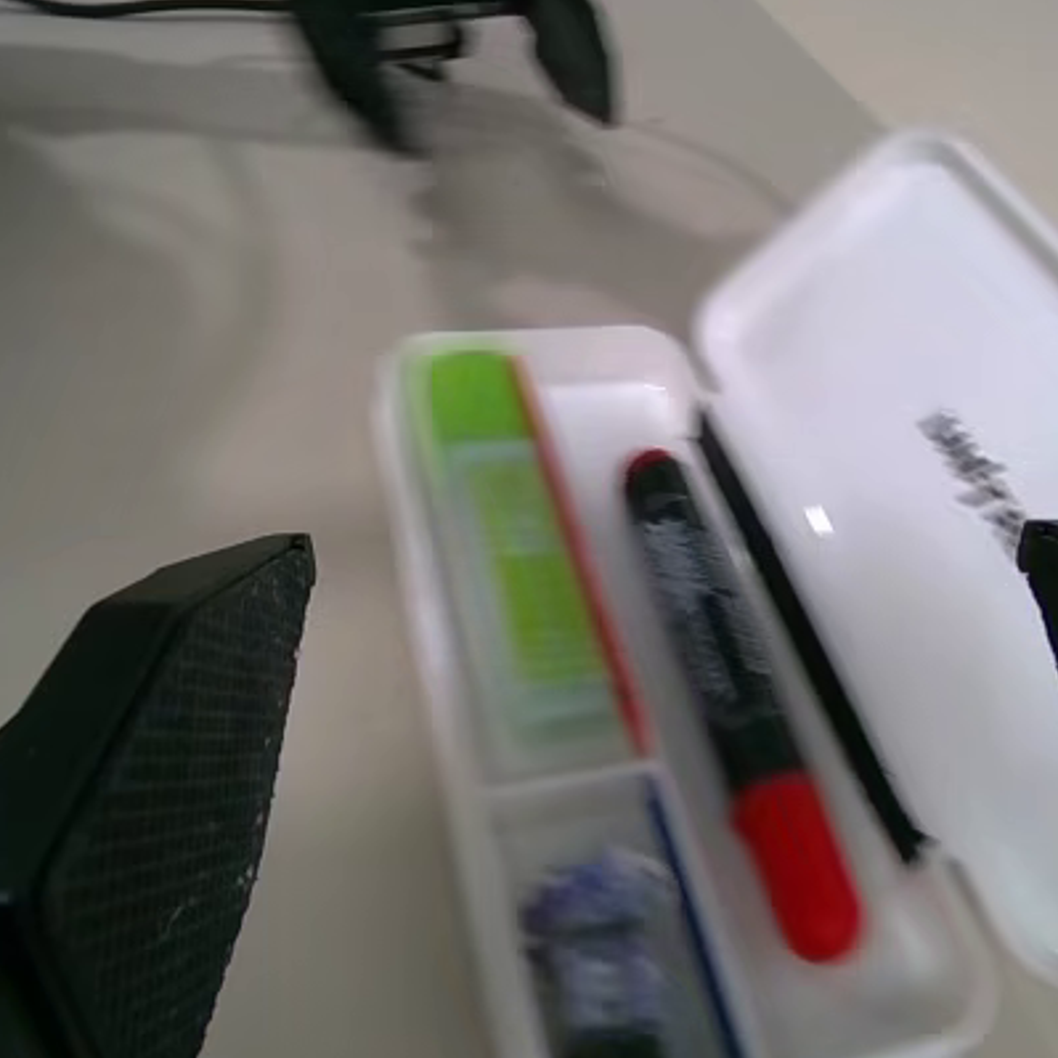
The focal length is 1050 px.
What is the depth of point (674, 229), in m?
0.38
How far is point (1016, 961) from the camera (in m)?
0.21
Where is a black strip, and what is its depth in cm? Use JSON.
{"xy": [828, 688], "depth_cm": 23.6}
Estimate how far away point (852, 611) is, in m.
0.25
